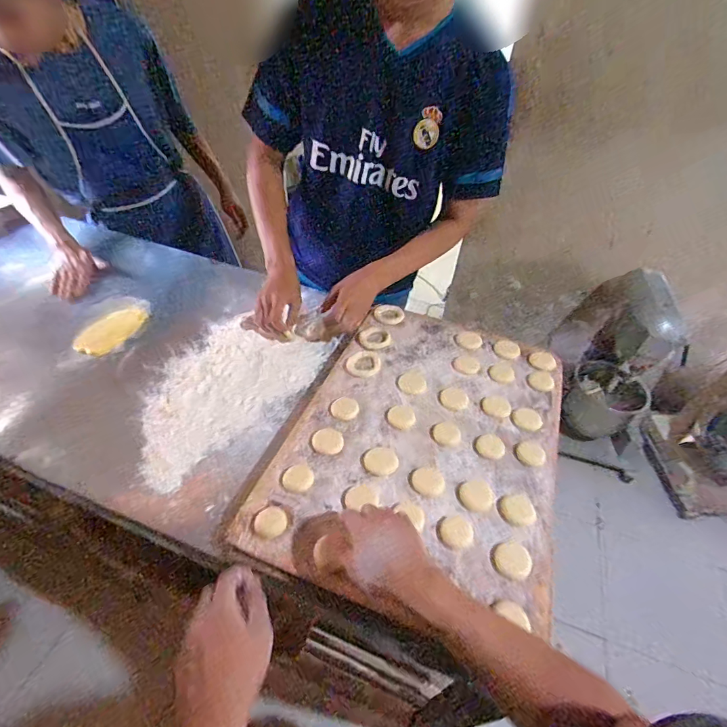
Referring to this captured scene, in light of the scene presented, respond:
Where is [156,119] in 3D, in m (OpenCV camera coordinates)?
(-0.570, -0.670, 1.110)

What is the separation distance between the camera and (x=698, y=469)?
1.888 m

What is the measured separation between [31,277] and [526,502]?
3.928 feet

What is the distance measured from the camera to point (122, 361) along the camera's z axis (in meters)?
0.817

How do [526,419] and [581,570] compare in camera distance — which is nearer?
[526,419]

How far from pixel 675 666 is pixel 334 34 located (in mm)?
2542

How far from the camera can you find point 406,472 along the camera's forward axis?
638 millimetres

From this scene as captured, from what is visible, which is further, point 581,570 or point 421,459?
point 581,570

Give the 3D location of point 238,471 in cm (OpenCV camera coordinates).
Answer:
(-20.5, 17.7, 66.4)

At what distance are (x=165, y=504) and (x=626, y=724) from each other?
0.595 metres

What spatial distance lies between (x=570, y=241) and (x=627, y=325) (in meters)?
0.496

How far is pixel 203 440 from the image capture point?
0.704m

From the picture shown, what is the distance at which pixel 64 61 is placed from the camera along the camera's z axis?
0.921 meters

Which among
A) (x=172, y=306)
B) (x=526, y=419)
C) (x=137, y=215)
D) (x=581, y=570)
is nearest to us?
(x=526, y=419)

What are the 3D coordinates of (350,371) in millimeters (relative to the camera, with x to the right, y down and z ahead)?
(-26, 15, 793)

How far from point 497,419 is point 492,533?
0.214m

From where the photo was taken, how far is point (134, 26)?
96.4cm

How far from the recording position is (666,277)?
5.098 ft

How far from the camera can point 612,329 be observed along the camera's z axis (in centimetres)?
171.7

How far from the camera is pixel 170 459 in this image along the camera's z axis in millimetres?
672

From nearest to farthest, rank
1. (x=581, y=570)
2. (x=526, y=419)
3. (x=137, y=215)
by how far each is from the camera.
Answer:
(x=526, y=419) < (x=137, y=215) < (x=581, y=570)

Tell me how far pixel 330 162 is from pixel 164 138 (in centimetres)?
62.0
